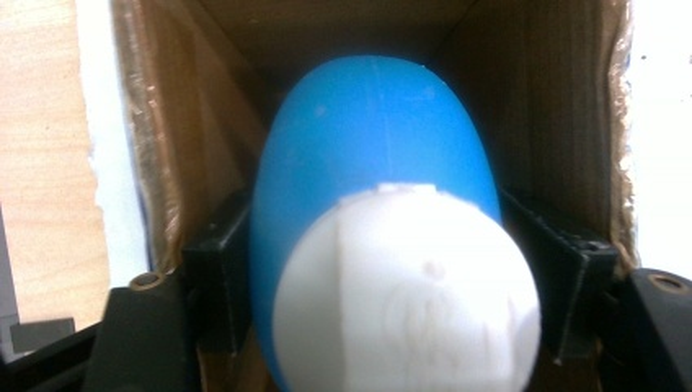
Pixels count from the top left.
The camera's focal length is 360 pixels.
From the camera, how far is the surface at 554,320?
The surface at 554,320 sits about 71 mm away.
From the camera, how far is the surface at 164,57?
The surface at 164,57 sits about 77 mm away.
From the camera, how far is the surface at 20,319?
The surface at 20,319 sits about 257 mm away.
